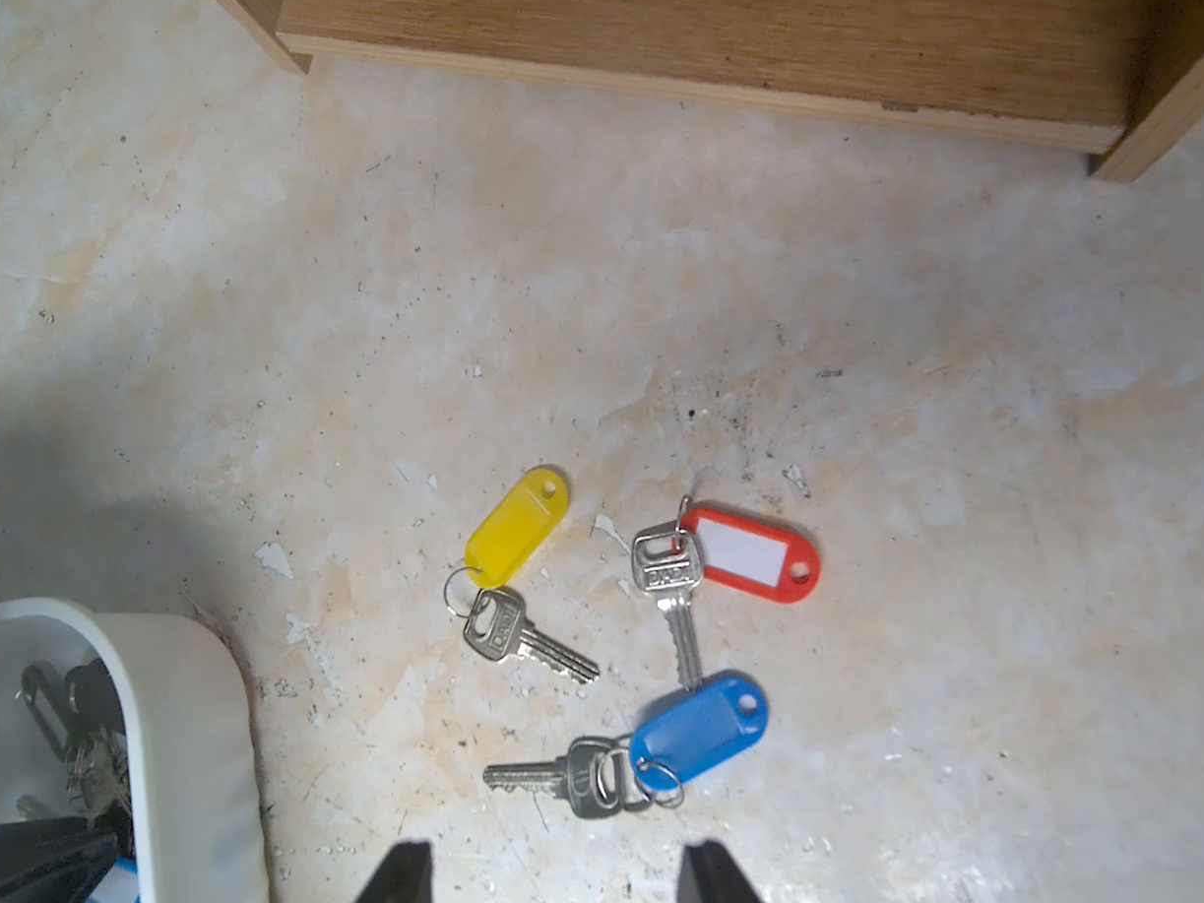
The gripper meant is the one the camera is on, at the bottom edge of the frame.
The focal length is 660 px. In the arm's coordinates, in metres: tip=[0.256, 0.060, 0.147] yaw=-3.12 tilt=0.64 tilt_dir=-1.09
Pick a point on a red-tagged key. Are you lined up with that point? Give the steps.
Red-tagged key: pixel (748, 554)
Going straight down, the gripper lands at: (657, 709)
Gap right in the picture: about 0.030 m
Gap up in the picture: about 0.049 m
Picture right, in the arm's axes = (cos(yaw), sin(yaw)) = (cos(-3.12), sin(-3.12)) = (-1.000, -0.022)
Picture up, in the arm's axes = (-sin(yaw), cos(yaw)) = (0.022, -1.000)
Move = gap right * picture right + gap up * picture up = 0.030 * (-1.000, -0.022) + 0.049 * (0.022, -1.000) = (-0.029, -0.050) m
New position = tip + move = (0.256, 0.060) + (-0.029, -0.050) = (0.227, 0.010) m
Length of the move = sqrt((-0.029)^2 + (-0.050)^2) = 0.058 m
Lined up (within 0.02 m)? 0.058 >= 0.02, so no
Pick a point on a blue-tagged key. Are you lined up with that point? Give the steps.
Blue-tagged key: pixel (698, 729)
Going straight down, the gripper lands at: (657, 709)
Gap right in the picture: about 0.013 m
Gap up in the picture: about -0.005 m
Picture right, in the arm's axes = (cos(yaw), sin(yaw)) = (cos(-3.12), sin(-3.12)) = (-1.000, -0.022)
Picture up, in the arm's axes = (-sin(yaw), cos(yaw)) = (0.022, -1.000)
Move = gap right * picture right + gap up * picture up = 0.013 * (-1.000, -0.022) + (-0.005) * (0.022, -1.000) = (-0.013, 0.005) m
New position = tip + move = (0.256, 0.060) + (-0.013, 0.005) = (0.243, 0.065) m
Length of the move = sqrt((-0.013)^2 + 0.005^2) = 0.014 m
Lined up (within 0.02 m)? 0.014 < 0.02, so yes
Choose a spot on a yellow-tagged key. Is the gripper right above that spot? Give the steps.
Yellow-tagged key: pixel (517, 526)
Going straight down, the gripper lands at: (657, 709)
Gap right in the picture: about -0.051 m
Gap up in the picture: about 0.059 m
Picture right, in the arm's axes = (cos(yaw), sin(yaw)) = (cos(-3.12), sin(-3.12)) = (-1.000, -0.022)
Picture up, in the arm's axes = (-sin(yaw), cos(yaw)) = (0.022, -1.000)
Move = gap right * picture right + gap up * picture up = -0.051 * (-1.000, -0.022) + 0.059 * (0.022, -1.000) = (0.052, -0.058) m
New position = tip + move = (0.256, 0.060) + (0.052, -0.058) = (0.308, 0.002) m
Length of the move = sqrt(0.052^2 + (-0.058)^2) = 0.078 m
Lined up (within 0.02 m)? 0.078 >= 0.02, so no
